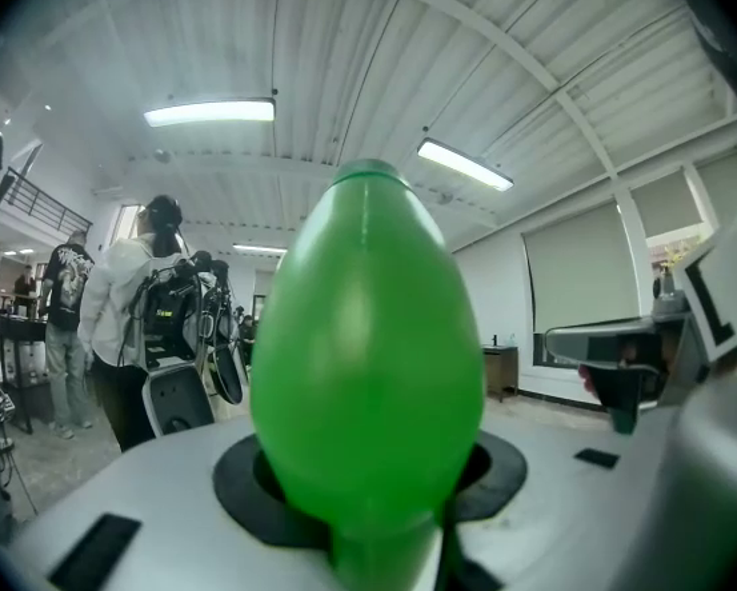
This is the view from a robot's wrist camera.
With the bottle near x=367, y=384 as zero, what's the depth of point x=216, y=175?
2.11 meters, approximately.
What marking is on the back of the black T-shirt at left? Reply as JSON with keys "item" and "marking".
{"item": "black T-shirt", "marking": "pale printed graphic"}
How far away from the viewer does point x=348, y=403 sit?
Depth: 0.05 meters.
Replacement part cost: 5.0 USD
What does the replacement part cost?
The replacement part costs 5.0 USD.
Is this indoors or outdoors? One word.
Indoors
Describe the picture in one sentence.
A rounded, bottle-shaped green object stands close to the camera in a large white room, with people standing in the background and strip lights overhead.
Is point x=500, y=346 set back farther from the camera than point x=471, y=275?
no
